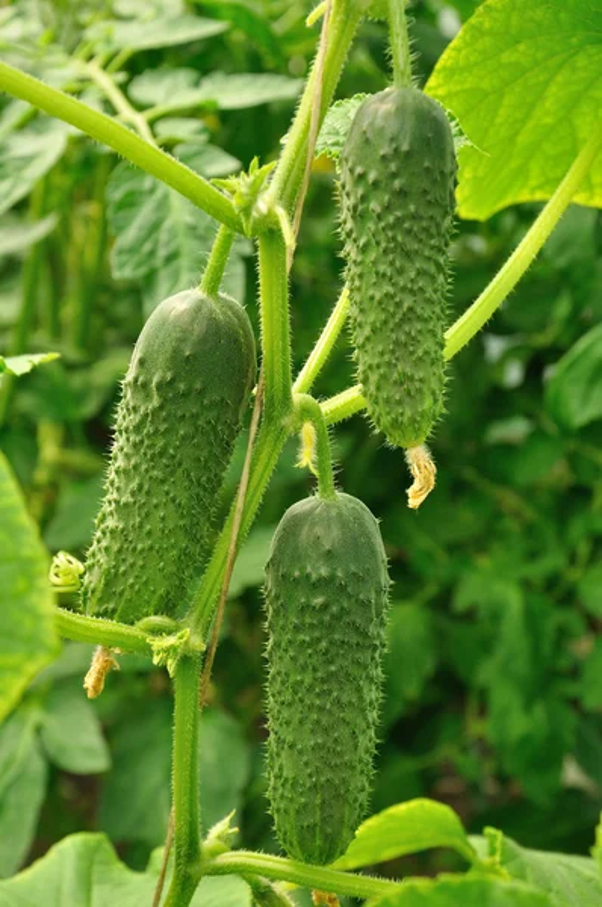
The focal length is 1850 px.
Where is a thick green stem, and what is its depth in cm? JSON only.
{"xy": [186, 785], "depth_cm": 53.4}
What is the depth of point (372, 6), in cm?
51.7
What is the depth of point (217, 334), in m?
0.526
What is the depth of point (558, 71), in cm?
64.3
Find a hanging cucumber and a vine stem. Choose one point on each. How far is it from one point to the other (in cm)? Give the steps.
Hanging cucumber: at (324, 670), depth ≈ 51.6 cm
Vine stem: at (300, 874), depth ≈ 54.1 cm
Offset in the image plane ≈ 6.3 cm
Depth offset = 54.1 - 51.6 = 2.5 cm
Total distance = √(offset in the image plane² + depth offset²) = √(6.3² + 2.5²) = 6.8 cm
